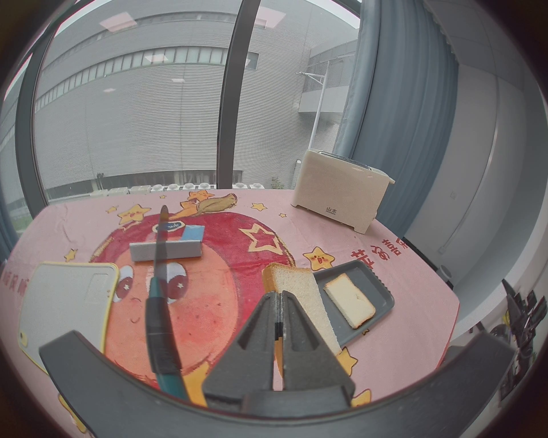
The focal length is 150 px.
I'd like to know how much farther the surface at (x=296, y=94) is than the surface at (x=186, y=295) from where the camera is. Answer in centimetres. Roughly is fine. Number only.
43

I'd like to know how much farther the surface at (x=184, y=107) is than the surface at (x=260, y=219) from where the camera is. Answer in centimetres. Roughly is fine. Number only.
14

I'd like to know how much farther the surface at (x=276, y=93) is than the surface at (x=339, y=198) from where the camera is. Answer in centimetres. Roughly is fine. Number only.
21

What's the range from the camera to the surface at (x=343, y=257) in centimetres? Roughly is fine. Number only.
29

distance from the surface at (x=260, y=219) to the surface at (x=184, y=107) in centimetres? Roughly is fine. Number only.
62

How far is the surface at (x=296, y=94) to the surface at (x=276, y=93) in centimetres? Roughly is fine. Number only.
11

